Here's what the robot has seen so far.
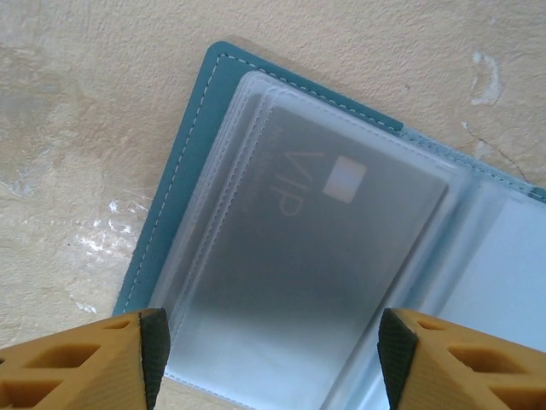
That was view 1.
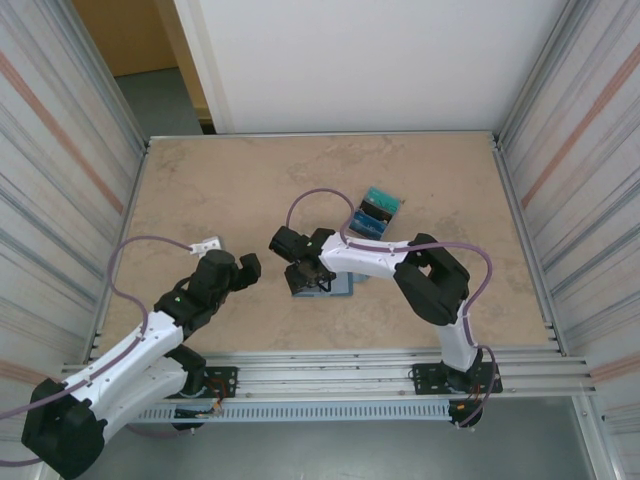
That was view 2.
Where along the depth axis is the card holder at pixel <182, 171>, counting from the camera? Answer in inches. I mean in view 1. 3.9 inches
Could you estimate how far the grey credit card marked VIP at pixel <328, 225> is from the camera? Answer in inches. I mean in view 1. 4.0 inches
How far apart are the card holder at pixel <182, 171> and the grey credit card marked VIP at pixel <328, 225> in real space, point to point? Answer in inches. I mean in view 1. 1.8 inches
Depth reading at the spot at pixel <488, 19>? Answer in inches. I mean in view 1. 3.7 inches
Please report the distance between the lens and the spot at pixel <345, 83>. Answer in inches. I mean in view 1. 3.8 inches
